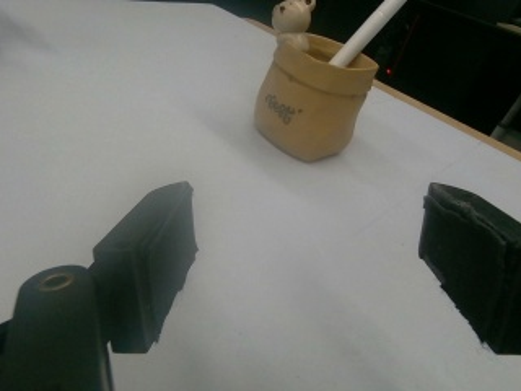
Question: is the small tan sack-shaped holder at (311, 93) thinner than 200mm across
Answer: Yes

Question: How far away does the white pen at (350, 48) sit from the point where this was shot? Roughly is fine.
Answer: 259mm

